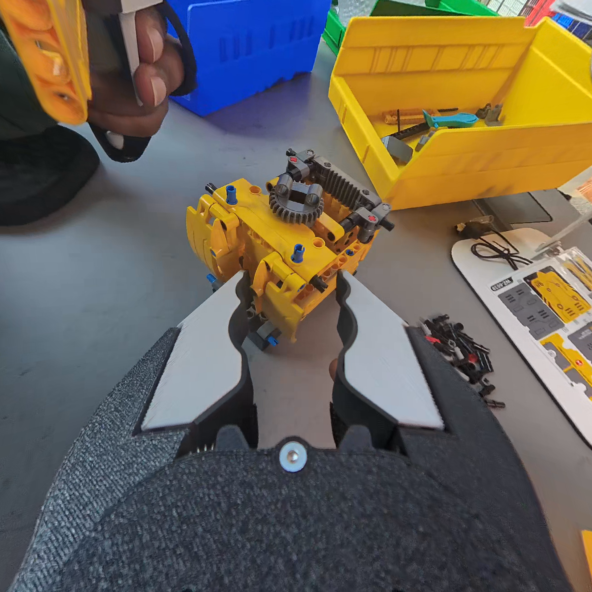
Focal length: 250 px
Q: Pixel 111,339 and pixel 565,255: which of them is farther from the lens?
A: Pixel 565,255.
Q: I'd like the distance from the camera to pixel 429,560. Answer in centimeters. Spell it out.
A: Four centimetres.
Q: Pixel 133,194 — depth? Answer in centimeters. Spell it out.
A: Twenty-five centimetres.
Q: How far away from the viewer does pixel 182,58 sit? Answer in centimeters. Spell it out.
A: Fifteen centimetres.
Q: Identify the one closer to the camera: pixel 297,320 or pixel 146,229.
A: Pixel 297,320.
Q: Roughly how far is pixel 297,320 from pixel 182,58 in the actual scene? Answer in centimeters. Spell it out.
A: Seventeen centimetres.
